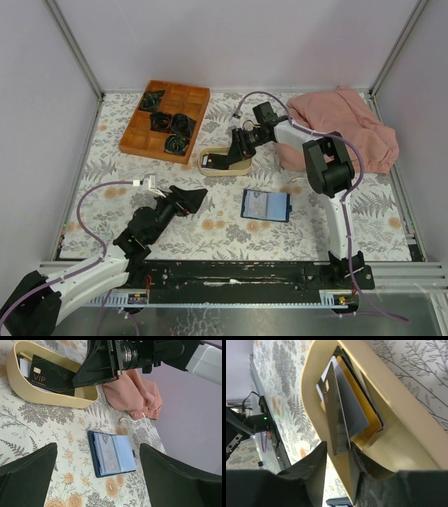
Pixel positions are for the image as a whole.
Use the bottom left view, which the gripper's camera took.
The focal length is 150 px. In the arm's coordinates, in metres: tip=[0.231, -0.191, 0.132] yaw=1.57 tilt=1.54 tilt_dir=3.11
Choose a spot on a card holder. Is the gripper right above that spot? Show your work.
Card holder: pixel (112, 453)
Going straight down, the gripper lands at: (35, 476)
Gap right in the picture ≈ 0.166 m
Gap up in the picture ≈ 0.096 m
Picture right, in the arm's axes = (cos(yaw), sin(yaw)) = (cos(1.57), sin(1.57)) = (0.001, 1.000)
Picture up, in the arm's axes = (-sin(yaw), cos(yaw)) = (-1.000, 0.001)
Move = gap right · picture right + gap up · picture up = 0.166 · (0.001, 1.000) + 0.096 · (-1.000, 0.001) = (-0.096, 0.166) m
Goal = tip + move = (0.231, -0.191) + (-0.096, 0.166) = (0.135, -0.025) m
Distance to move = √((-0.096)² + 0.166²) = 0.192 m
Lined up (within 0.02 m)? 0.192 ≥ 0.02, so no
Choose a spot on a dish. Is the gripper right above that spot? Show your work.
Dish: pixel (38, 396)
Going straight down, the gripper lands at: (35, 476)
Gap right in the picture ≈ -0.042 m
Gap up in the picture ≈ 0.111 m
Picture right, in the arm's axes = (cos(yaw), sin(yaw)) = (cos(1.57), sin(1.57)) = (0.001, 1.000)
Picture up, in the arm's axes = (-sin(yaw), cos(yaw)) = (-1.000, 0.001)
Move = gap right · picture right + gap up · picture up = -0.042 · (0.001, 1.000) + 0.111 · (-1.000, 0.001) = (-0.111, -0.042) m
Goal = tip + move = (0.231, -0.191) + (-0.111, -0.042) = (0.120, -0.233) m
Distance to move = √((-0.111)² + (-0.042)²) = 0.119 m
Lined up (within 0.02 m)? 0.119 ≥ 0.02, so no
